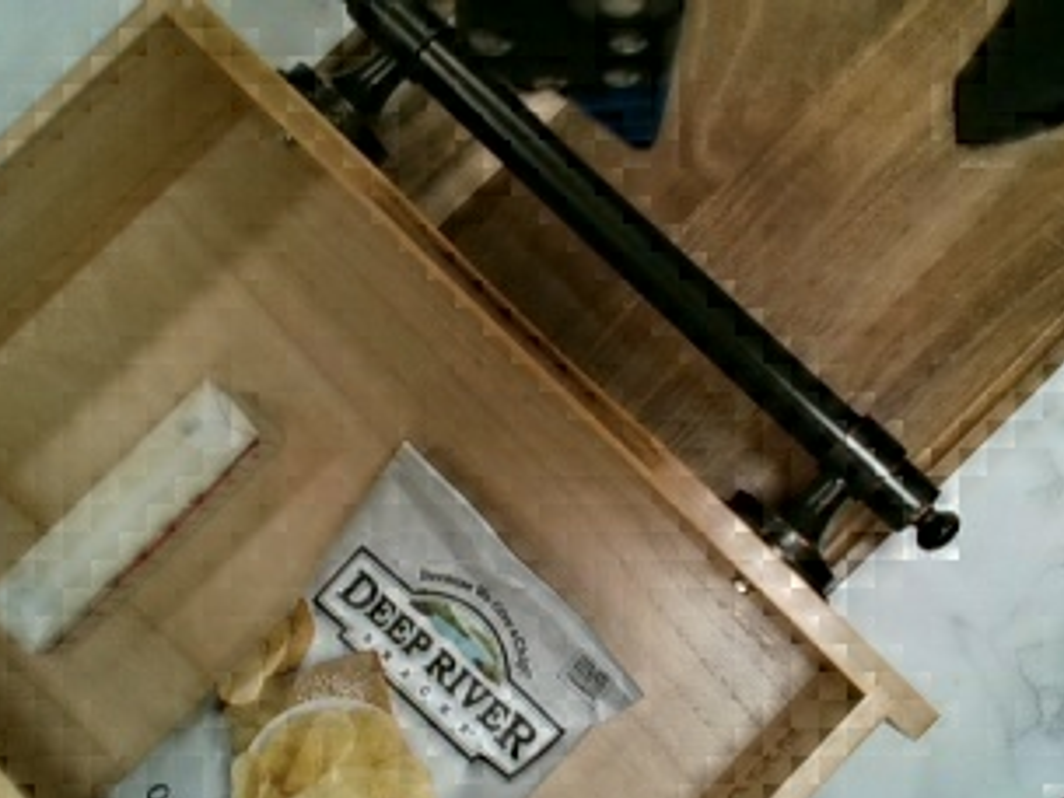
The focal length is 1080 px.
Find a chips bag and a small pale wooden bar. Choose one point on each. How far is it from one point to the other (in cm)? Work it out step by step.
Chips bag: at (435, 684), depth ≈ 38.7 cm
Small pale wooden bar: at (117, 516), depth ≈ 40.3 cm
Gap across the image ≈ 13.4 cm
Depth gap = 40.3 − 38.7 = 1.6 cm
Total distance = √(gap across the image² + depth gap²) = √(13.4² + 1.6²) = 13.5 cm
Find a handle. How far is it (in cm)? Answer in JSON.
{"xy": [663, 292], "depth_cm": 38.2}
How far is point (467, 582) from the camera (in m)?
0.401
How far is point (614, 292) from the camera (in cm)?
45.3
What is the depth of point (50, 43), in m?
0.484
